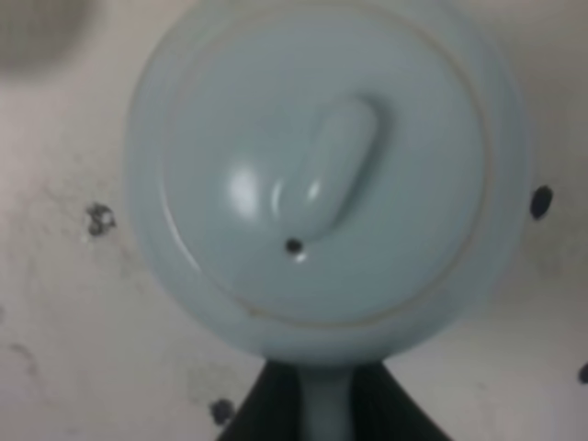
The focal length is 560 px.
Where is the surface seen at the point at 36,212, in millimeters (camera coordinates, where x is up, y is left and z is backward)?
(3, 89, -194)

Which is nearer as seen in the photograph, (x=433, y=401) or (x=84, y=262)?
(x=84, y=262)

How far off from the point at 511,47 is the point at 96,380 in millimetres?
193

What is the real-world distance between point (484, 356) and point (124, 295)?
5.57 inches

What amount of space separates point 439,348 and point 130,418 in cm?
12.2

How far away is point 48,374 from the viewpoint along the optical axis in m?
0.205

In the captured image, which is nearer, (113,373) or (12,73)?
(12,73)

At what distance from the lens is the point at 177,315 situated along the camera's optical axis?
207mm

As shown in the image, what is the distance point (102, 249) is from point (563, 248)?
0.571ft

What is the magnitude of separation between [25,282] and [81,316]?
0.88 inches

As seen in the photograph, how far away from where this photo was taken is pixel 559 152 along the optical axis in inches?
8.37

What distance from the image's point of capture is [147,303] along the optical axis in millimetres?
205

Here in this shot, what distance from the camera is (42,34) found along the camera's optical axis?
184mm

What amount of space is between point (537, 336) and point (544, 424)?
0.039m

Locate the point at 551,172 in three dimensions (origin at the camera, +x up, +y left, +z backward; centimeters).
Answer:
(1.9, -9.6, -21.3)

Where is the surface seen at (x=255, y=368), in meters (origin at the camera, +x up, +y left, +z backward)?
(-0.056, 0.016, -0.214)

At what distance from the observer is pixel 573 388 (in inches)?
9.17

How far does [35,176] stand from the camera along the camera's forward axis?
192 millimetres

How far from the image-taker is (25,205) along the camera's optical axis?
19.3 cm

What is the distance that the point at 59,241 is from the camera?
0.197 meters
